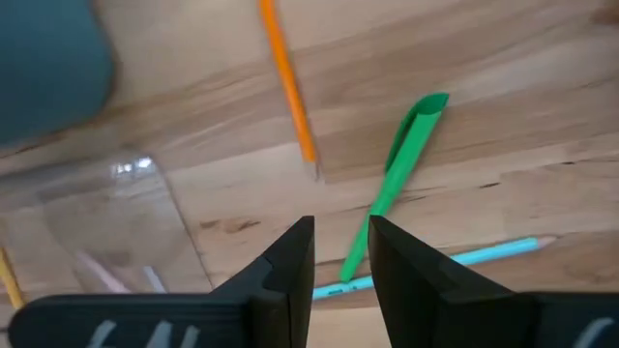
Counting sideways only, which of the light blue pencil at (508,249) or the orange pencil at (280,53) sits farther from the left side of the frame?
Answer: The light blue pencil.
If the arm is centered on the light blue pencil at (508,249) and needs to be centered on the orange pencil at (280,53), does it move left or right in the camera view?
Answer: Left.
